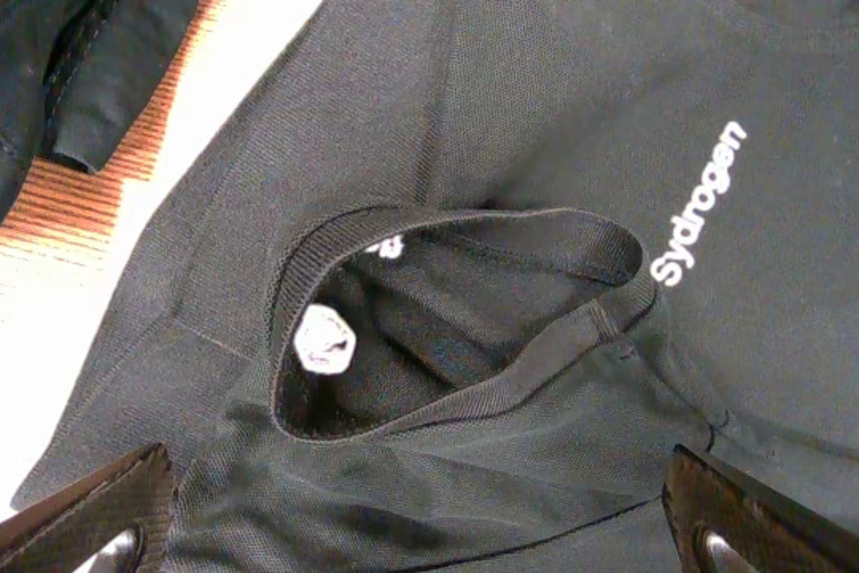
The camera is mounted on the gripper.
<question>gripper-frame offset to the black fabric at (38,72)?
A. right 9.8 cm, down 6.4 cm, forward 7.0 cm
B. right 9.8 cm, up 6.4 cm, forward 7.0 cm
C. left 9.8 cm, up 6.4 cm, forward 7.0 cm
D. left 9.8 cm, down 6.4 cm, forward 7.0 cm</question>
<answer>C</answer>
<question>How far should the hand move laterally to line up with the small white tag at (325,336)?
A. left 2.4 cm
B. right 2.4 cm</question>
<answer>A</answer>
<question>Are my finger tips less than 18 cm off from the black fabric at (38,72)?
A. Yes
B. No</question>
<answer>A</answer>
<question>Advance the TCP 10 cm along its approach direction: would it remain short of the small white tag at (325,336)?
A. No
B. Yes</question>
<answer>A</answer>
